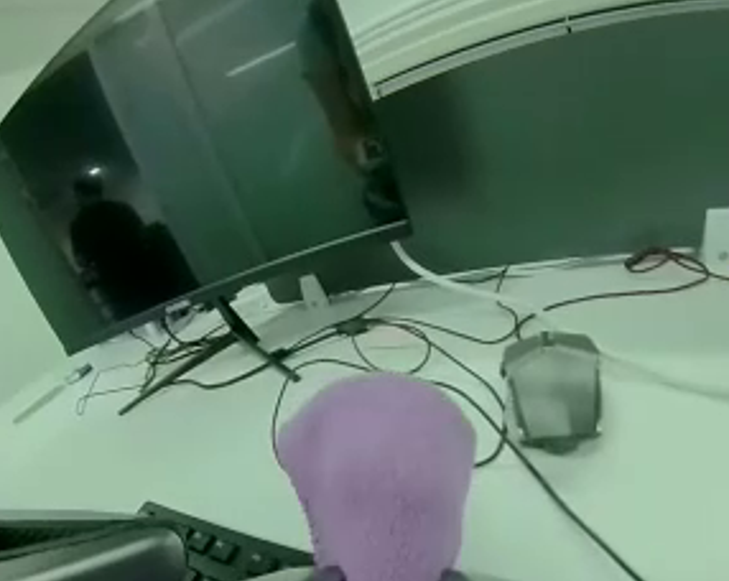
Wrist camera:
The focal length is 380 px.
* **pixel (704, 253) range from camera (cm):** 32.8
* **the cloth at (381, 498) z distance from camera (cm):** 9.9
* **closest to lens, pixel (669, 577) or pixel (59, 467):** pixel (669, 577)
